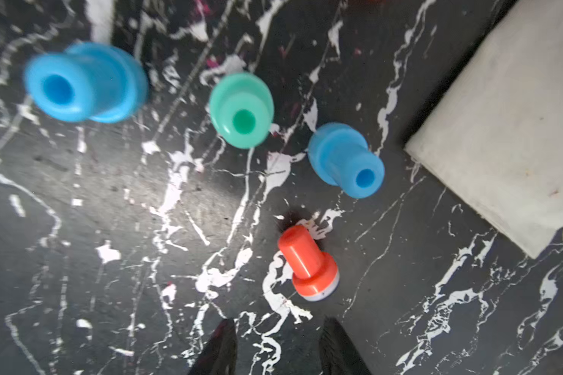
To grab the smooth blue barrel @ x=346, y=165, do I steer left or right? right
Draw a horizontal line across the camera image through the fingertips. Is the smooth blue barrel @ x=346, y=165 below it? no
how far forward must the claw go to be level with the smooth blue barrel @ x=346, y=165 2.9 centimetres
